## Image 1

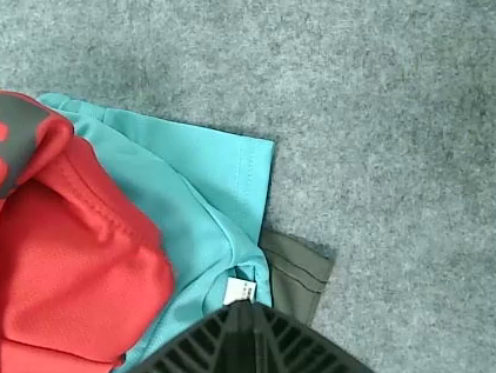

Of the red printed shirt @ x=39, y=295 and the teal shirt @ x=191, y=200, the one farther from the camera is the teal shirt.
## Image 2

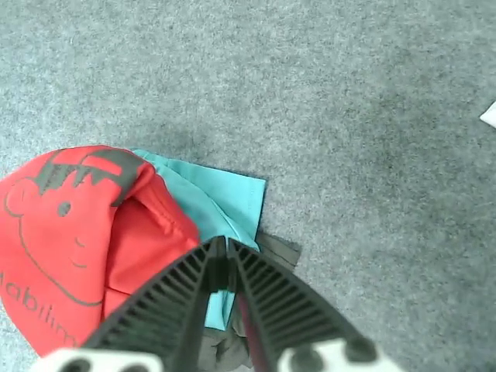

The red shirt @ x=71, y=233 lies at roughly 211 mm from the camera.
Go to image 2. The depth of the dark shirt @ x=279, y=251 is 284 mm.
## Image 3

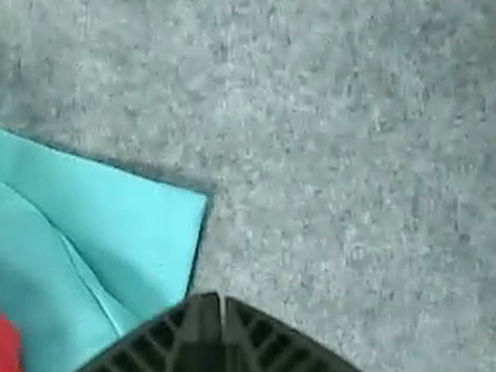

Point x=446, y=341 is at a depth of 262 mm.
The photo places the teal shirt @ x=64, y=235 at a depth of 262 mm.
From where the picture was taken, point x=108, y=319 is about 242 mm away.
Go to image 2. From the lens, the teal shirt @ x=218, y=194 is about 299 mm away.
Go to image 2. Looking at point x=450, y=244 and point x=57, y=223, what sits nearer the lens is point x=57, y=223.
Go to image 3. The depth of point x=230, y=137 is 272 mm.
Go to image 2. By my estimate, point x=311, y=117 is 300 mm from the camera.
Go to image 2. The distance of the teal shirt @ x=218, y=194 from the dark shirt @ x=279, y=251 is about 70 mm.
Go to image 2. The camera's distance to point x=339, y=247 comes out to 282 mm.
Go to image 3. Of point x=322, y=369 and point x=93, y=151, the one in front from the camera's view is point x=322, y=369.
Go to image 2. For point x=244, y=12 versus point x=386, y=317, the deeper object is point x=244, y=12.
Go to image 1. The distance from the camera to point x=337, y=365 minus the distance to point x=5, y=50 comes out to -205 mm.
